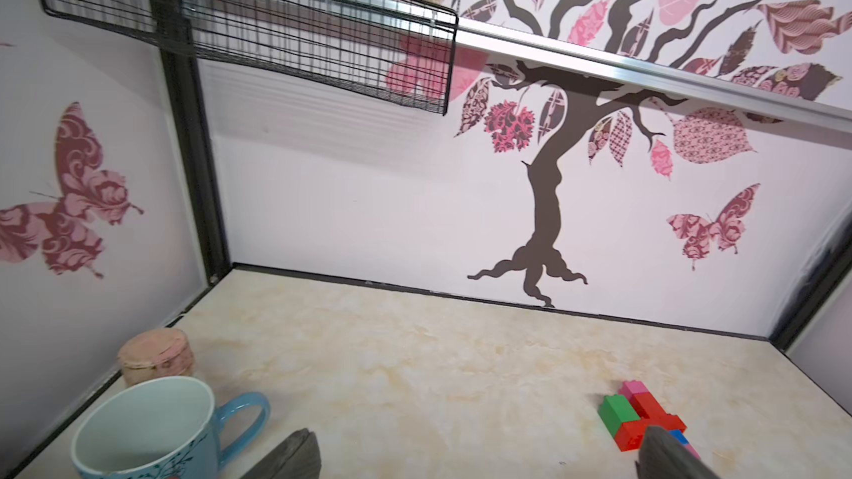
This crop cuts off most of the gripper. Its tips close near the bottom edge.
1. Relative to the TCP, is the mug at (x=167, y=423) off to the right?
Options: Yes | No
No
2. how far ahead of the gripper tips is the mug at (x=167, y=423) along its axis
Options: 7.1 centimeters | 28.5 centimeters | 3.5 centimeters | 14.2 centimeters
14.2 centimeters
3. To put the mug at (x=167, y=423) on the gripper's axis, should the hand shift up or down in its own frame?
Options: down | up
down
